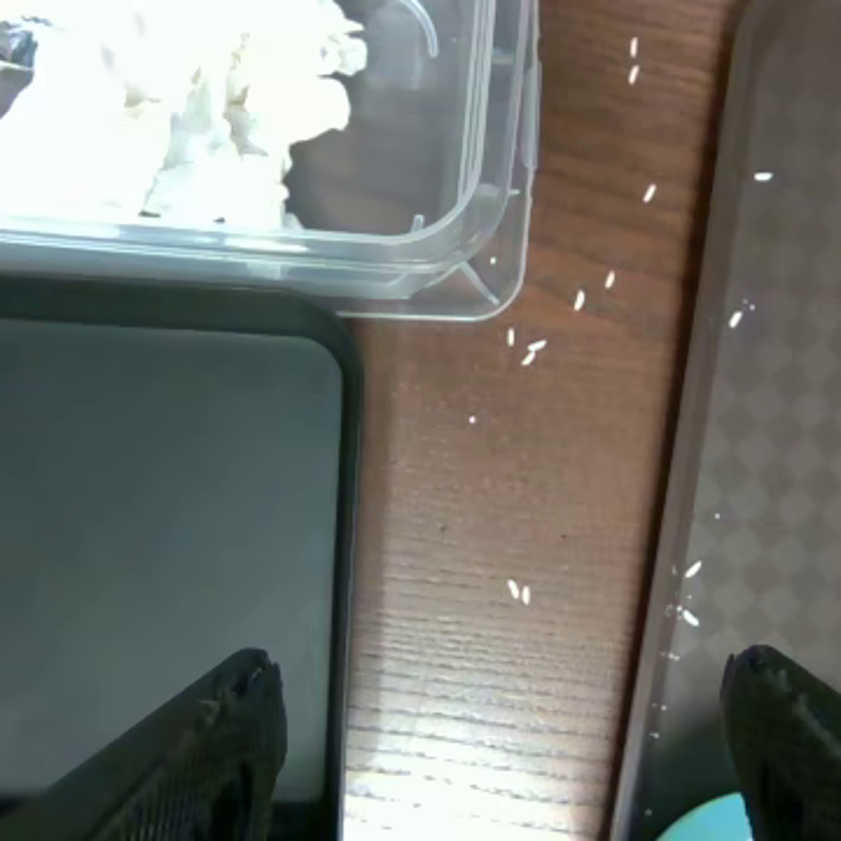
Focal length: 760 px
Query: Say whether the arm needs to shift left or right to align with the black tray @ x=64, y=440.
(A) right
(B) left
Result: B
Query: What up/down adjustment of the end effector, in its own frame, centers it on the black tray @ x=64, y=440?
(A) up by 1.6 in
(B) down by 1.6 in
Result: B
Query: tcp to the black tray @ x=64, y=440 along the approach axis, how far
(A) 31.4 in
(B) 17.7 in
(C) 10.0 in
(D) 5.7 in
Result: D
